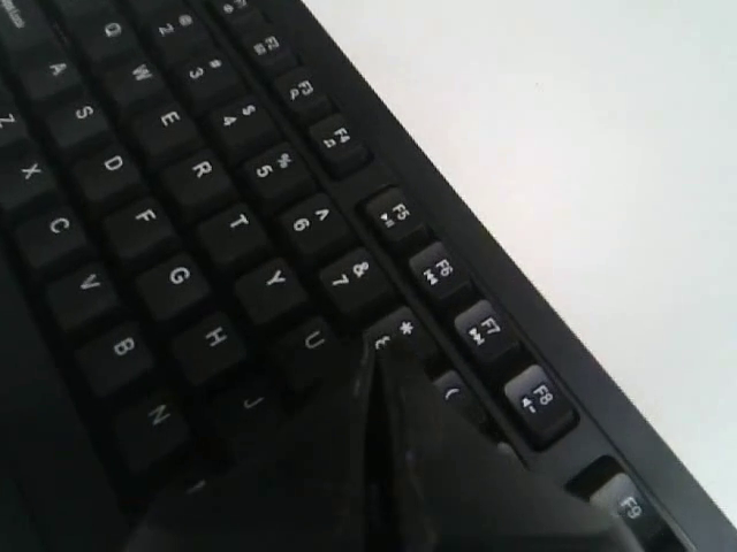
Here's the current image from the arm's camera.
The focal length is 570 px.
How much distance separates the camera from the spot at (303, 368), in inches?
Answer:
5in, roughly.
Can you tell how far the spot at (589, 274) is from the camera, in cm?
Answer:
It's roughly 16cm from the lens.
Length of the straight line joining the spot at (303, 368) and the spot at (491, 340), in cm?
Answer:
Roughly 4cm in a straight line.
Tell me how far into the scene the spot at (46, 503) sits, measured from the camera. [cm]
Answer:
Approximately 12cm.
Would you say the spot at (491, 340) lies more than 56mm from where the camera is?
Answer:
Yep
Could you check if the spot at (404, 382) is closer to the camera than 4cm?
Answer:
Nope
